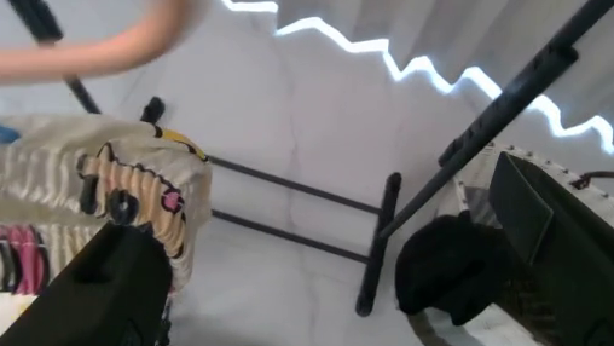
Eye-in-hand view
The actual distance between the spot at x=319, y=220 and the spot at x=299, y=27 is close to 67.1 cm.
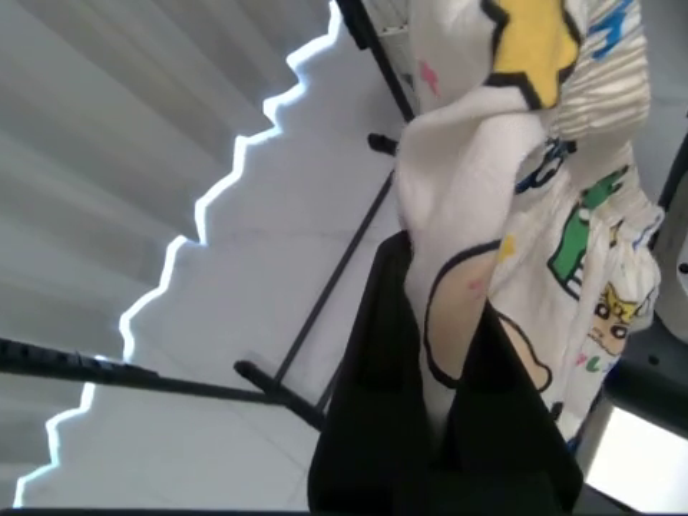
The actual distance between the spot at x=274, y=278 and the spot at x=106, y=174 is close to 52.2 cm.
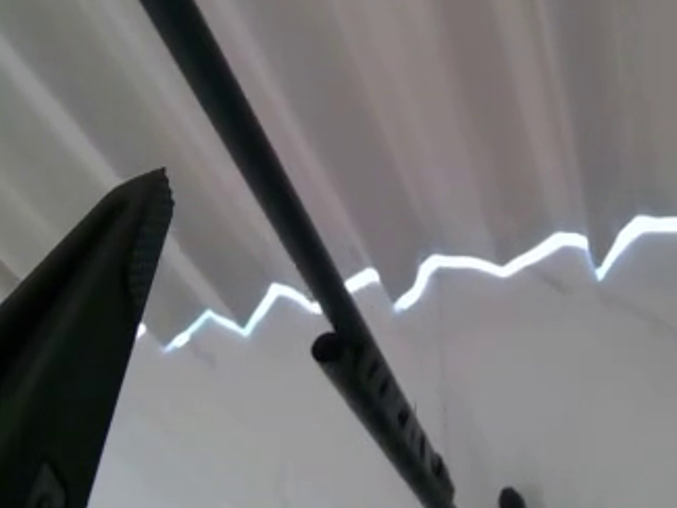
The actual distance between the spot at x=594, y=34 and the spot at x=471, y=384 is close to 63.4 cm.
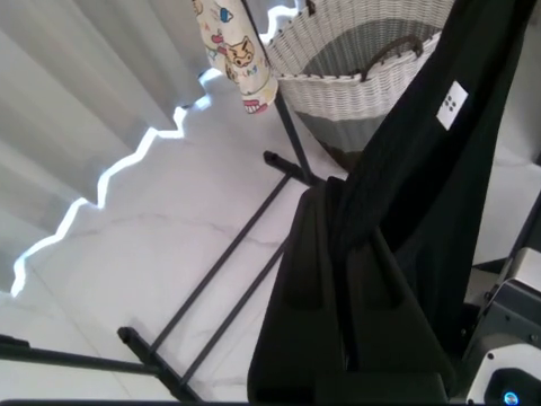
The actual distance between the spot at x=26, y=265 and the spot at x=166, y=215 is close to 54.5 cm.
